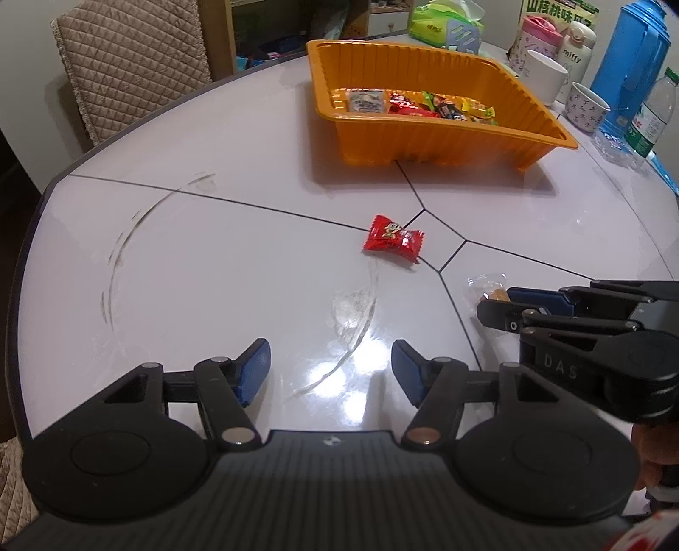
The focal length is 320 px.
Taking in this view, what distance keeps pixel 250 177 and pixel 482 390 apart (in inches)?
10.16

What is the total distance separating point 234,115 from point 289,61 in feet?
0.597

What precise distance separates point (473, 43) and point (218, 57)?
0.746 m

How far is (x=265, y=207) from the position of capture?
259mm

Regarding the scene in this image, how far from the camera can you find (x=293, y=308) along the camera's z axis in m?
0.212

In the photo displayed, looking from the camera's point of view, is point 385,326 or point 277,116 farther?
point 277,116

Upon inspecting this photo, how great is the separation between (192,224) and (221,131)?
13.8 cm

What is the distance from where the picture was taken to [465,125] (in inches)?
8.93

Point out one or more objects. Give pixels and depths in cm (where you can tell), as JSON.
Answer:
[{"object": "orange tray", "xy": [547, 123], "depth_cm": 27.2}, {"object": "clear-wrapped brown snack", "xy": [487, 288]}, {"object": "quilted chair", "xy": [131, 71], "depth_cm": 65.0}, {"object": "red wrapped candy", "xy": [393, 237], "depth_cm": 22.4}, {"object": "blue thermos", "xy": [632, 63]}]

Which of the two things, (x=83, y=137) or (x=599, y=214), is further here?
(x=83, y=137)

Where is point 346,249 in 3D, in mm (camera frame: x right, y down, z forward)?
(11, -14, 239)

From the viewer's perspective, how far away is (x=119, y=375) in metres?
0.176

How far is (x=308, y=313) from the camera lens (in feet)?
0.689

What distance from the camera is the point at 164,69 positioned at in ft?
2.373

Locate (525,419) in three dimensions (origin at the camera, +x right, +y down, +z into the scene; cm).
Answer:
(4.5, 3.5, 5.7)

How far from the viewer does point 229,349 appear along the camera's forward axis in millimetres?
194

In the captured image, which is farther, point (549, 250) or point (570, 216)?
point (570, 216)

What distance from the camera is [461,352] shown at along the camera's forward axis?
19.9 centimetres
